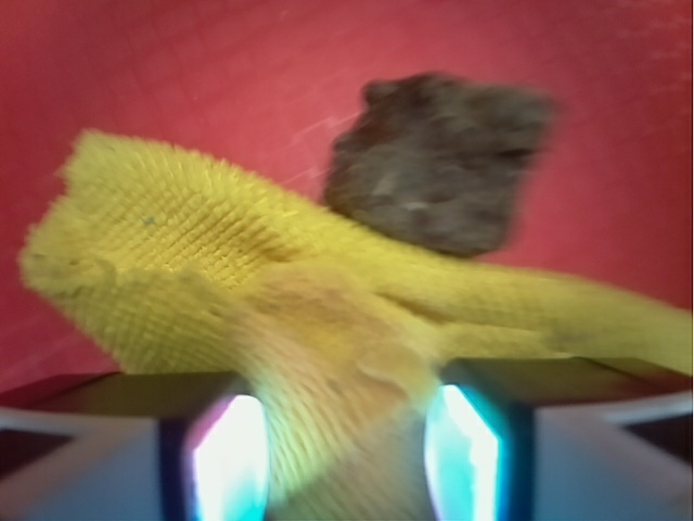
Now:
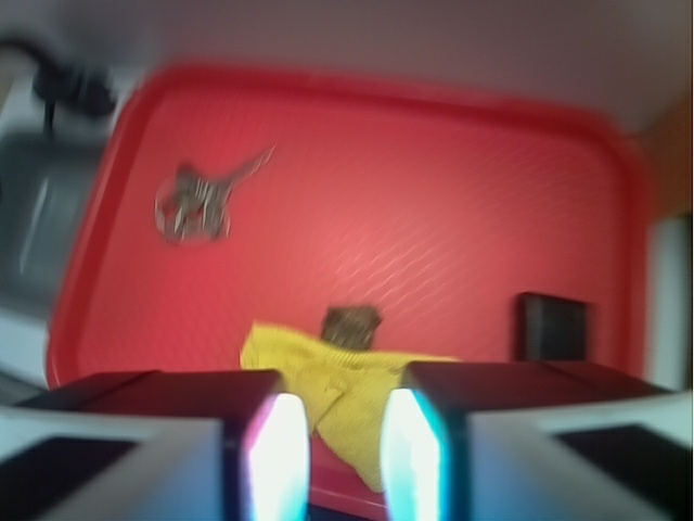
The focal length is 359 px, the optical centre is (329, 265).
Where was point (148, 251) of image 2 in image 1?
out of view
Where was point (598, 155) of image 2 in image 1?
out of view
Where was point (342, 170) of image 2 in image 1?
out of view
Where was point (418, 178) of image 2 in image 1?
out of view
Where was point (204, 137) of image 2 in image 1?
out of view
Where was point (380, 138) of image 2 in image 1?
out of view
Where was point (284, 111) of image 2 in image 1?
out of view
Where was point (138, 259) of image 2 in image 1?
out of view
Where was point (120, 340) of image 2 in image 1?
out of view
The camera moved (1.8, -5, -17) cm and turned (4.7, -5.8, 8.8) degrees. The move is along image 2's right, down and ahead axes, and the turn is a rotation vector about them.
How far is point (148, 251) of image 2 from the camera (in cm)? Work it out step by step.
In image 1: out of view, so can't triangulate
Depth ≈ 29.9 cm
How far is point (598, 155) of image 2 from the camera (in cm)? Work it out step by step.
In image 1: out of view, so can't triangulate
Depth ≈ 28.2 cm
